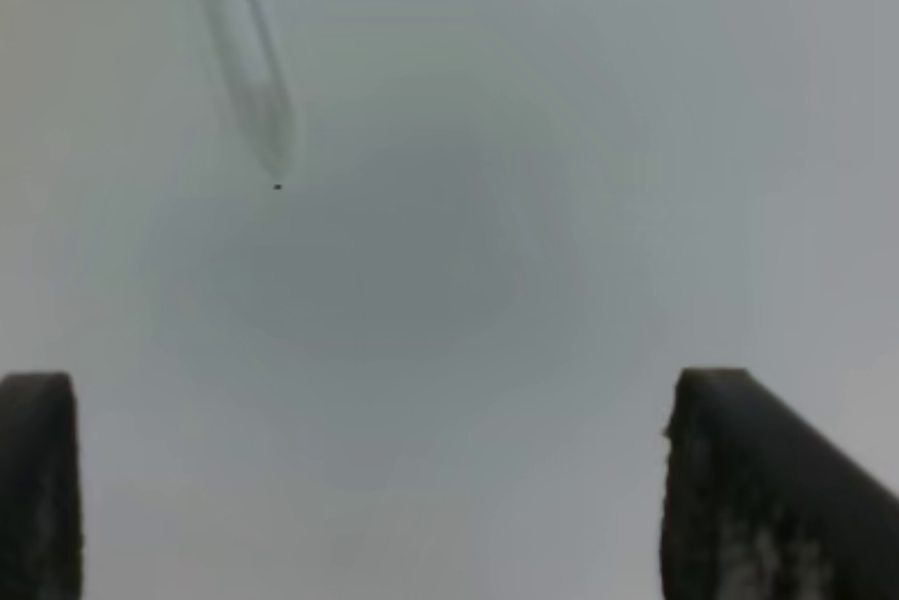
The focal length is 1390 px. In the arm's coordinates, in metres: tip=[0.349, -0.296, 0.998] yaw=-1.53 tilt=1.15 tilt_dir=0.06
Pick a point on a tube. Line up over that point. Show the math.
Tube: pixel (245, 53)
Going straight down, the gripper lands: below the image
Offset right in the image ≈ -0.033 m
Offset up in the image ≈ 0.305 m
Image right, in the arm's axes = (cos(yaw), sin(yaw)) = (cos(-1.53), sin(-1.53)) = (0.041, -0.999)
Image up, in the arm's axes = (-sin(yaw), cos(yaw)) = (0.999, 0.041)
Move = offset right * image right + offset up * image up = -0.033 * (0.041, -0.999) + 0.305 * (0.999, 0.041) = (0.303, 0.045) m
New position = tip + move = (0.349, -0.296) + (0.303, 0.045) = (0.652, -0.251) m
Distance to move = sqrt(0.303^2 + 0.045^2) = 0.306 m
Lined up to begin with (within 0.02 m)? 0.306 >= 0.02, so no
